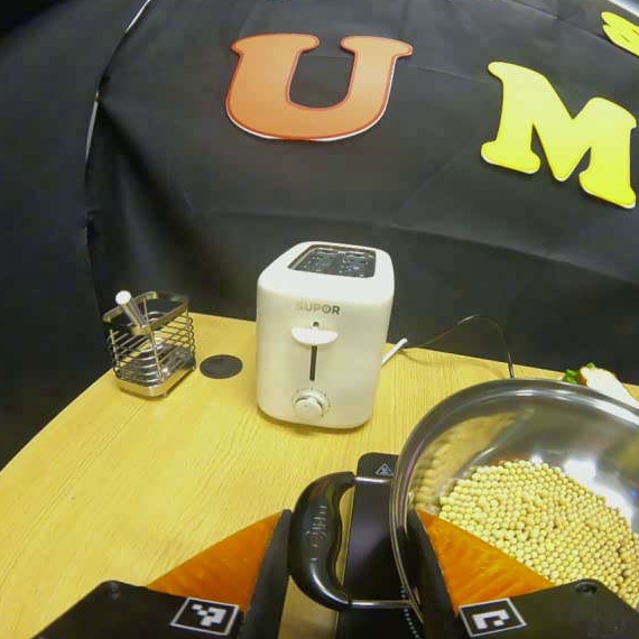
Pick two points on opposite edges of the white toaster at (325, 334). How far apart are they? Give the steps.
Physical size ≈ 11.2 cm
Edge pixels: (257, 327), (385, 341)
Size in the image = √((385 − 257)² + (341 − 327)²) = 129 px
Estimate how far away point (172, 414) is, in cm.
32.7
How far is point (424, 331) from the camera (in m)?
0.653
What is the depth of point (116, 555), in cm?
17.7
